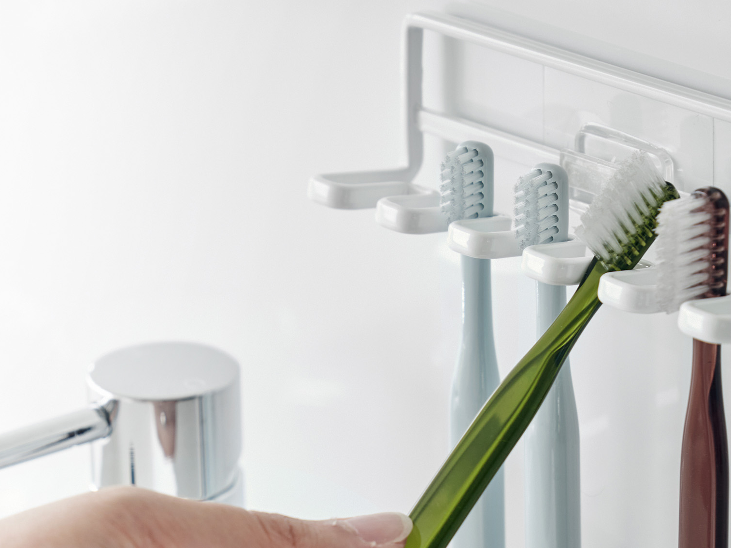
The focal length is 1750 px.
(1) Say which is more distant from the camera: the wall-mounted holder at (595,137) or the white bristle tuft at (684,251).
Solution: The wall-mounted holder.
(2) gripper aperture needed for the white bristle tuft at (684,251)?
Solution: 1 cm.
